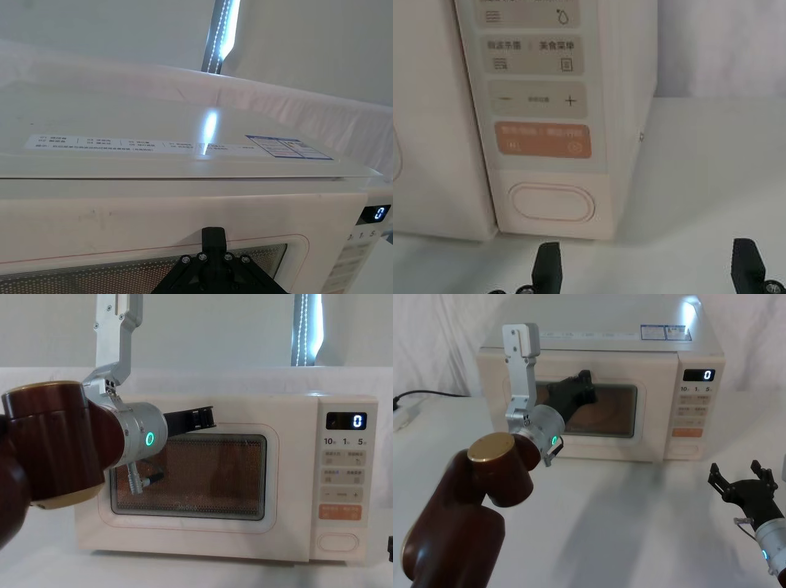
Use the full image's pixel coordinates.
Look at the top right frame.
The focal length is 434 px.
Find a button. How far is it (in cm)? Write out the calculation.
Position in the image: (552, 202)
Endpoints: (510, 199), (595, 205)
Apparent span = sqrt((595 - 510)^2 + (205 - 199)^2) = 85 px
Real span: about 5.6 cm
Depth = focal length * real span / apparent span = 434 * 5.6 / 85 = 28.6 cm
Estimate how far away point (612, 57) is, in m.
0.240
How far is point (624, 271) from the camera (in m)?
0.279
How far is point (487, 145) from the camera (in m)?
0.265
